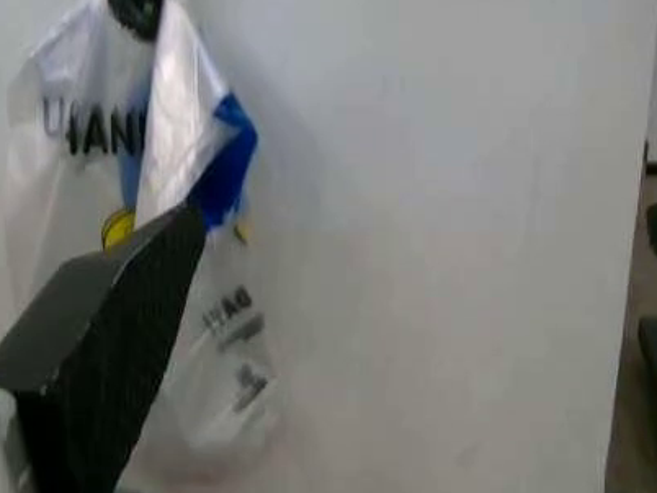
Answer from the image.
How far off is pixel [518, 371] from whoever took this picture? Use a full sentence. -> Pixel [518, 371] has a depth from the camera of 607 millimetres.
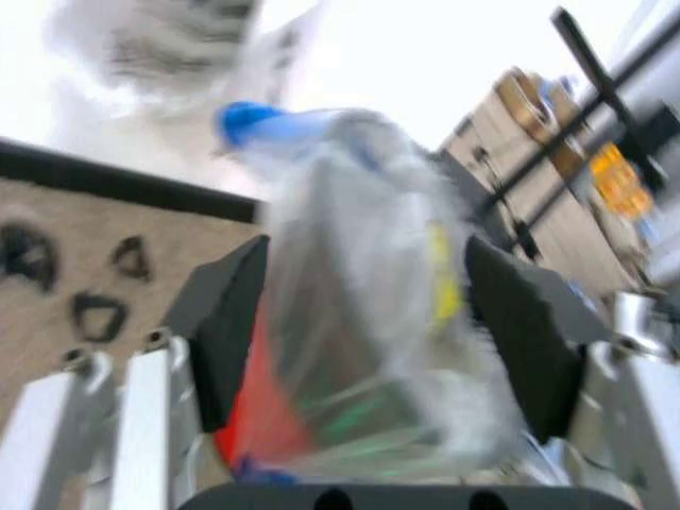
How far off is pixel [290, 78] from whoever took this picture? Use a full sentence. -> Pixel [290, 78] has a depth from the camera of 521 millimetres.
